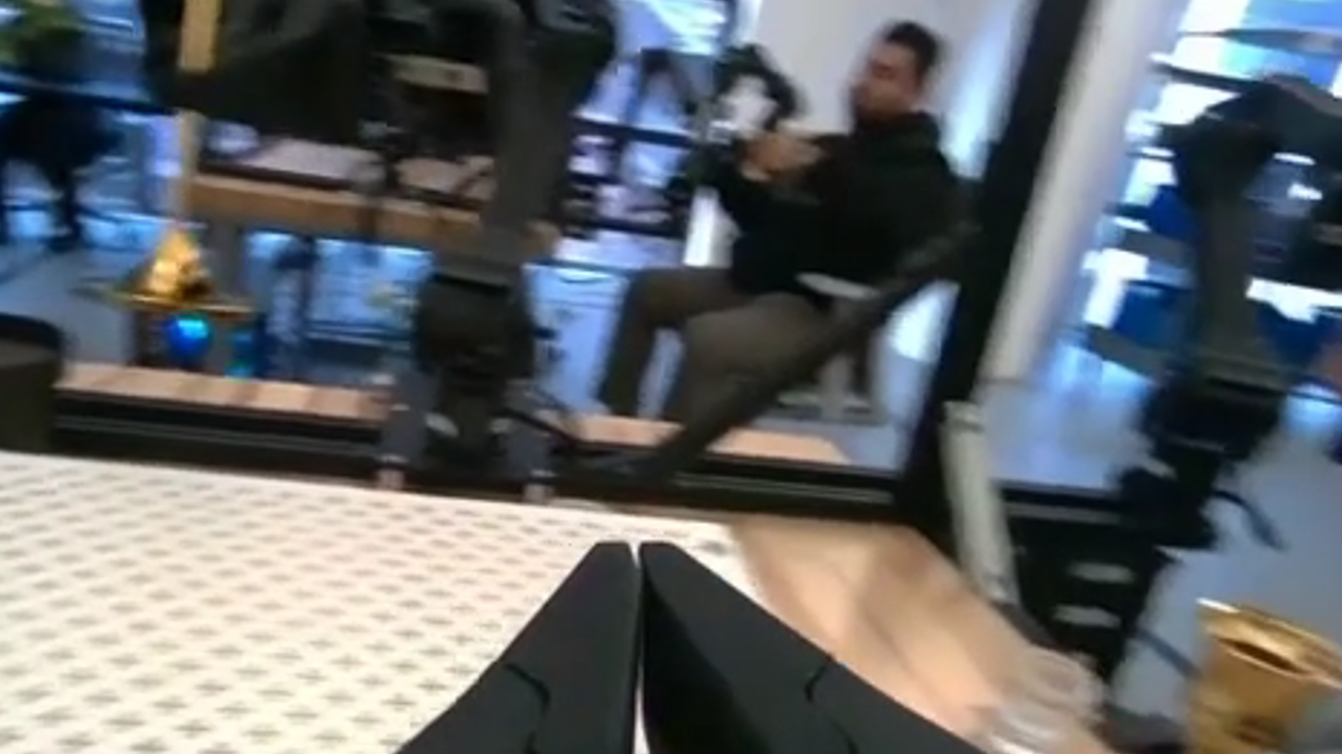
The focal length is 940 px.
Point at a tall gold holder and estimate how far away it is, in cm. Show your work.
Location: (1277, 668)
Edge pixels: (1259, 753), (1278, 616)
Apparent span = sqrt((1278 - 1259)**2 + (753 - 616)**2) = 138 px
Actual span ~ 3.6 cm
Depth = focal length * actual span / apparent span = 940 * 3.6 / 138 = 24.5 cm
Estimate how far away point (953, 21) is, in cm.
342.9
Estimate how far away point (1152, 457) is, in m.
0.870
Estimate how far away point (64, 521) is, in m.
0.314
